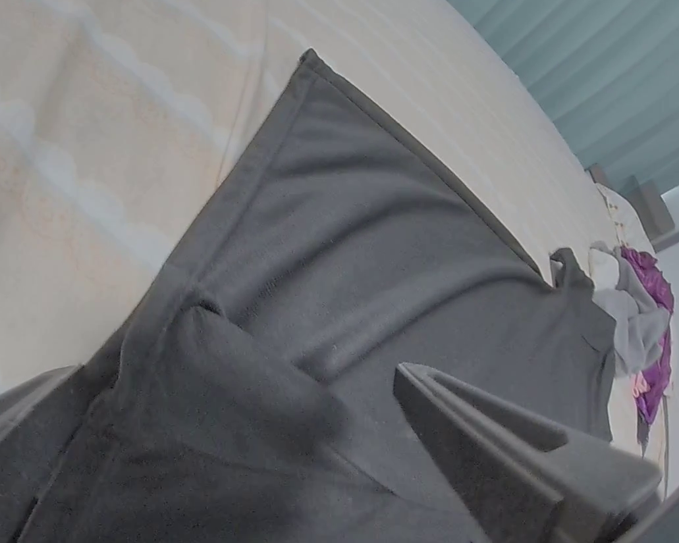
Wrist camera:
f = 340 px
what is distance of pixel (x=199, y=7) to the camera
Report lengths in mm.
The z-distance from the camera to pixel (x=199, y=7) is 184 millimetres.
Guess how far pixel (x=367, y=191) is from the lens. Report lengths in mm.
Pixel (x=367, y=191) has a depth from the camera of 220 millimetres.
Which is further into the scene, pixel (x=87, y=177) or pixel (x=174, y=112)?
Between pixel (x=87, y=177) and pixel (x=174, y=112), the more distant from the lens is pixel (x=174, y=112).
